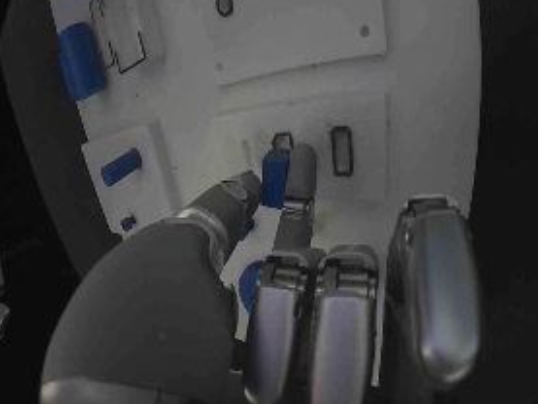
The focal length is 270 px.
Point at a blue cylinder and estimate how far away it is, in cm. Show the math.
Position in the image: (82, 67)
Edge pixels: (70, 26), (90, 95)
Apparent size = sqrt((90 - 70)**2 + (95 - 26)**2) = 72 px
Physical size ~ 5.9 cm
Depth = focal length * physical size / apparent size = 270 * 5.9 / 72 = 22.1 cm
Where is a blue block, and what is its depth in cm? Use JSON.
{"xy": [276, 162], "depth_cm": 13.4}
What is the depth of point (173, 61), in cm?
18.3
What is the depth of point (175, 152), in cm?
22.0
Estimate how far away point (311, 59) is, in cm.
12.7
